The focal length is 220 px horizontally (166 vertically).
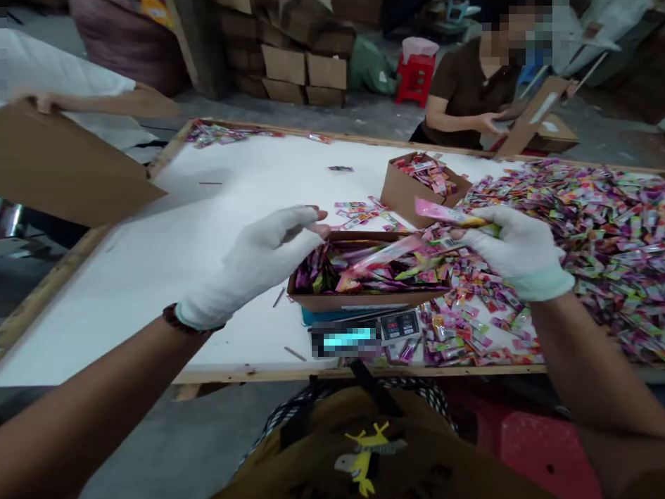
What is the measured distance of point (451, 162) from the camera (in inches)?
39.79

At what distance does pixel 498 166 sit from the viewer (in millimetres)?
951

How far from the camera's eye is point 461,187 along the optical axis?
0.627 metres

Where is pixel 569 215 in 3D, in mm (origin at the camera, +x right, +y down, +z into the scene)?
(756, -146, 571)

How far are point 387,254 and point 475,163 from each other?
1116 mm

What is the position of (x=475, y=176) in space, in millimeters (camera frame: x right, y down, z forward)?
(672, -467, 940)

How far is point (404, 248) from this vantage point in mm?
267

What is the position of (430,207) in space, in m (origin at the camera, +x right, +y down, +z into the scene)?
(0.096, -0.056, 0.207)

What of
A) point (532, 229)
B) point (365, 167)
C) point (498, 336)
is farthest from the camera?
point (365, 167)

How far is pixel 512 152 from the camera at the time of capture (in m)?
0.869

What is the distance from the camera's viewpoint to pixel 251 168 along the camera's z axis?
95.6 cm

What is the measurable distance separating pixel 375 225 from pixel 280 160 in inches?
21.17

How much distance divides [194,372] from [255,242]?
0.590m

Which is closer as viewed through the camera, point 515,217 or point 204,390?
point 515,217

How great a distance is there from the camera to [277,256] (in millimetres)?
222

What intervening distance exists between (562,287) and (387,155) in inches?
39.67

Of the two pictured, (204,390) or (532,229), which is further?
(204,390)

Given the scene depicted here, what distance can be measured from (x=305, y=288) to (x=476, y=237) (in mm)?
265

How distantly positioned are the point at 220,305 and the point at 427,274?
27.7cm

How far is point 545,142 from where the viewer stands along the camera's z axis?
1.050 m

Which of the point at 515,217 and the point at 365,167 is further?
the point at 365,167

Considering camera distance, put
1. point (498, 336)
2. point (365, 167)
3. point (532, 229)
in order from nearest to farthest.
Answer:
point (532, 229)
point (498, 336)
point (365, 167)

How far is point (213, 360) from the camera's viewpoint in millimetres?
615
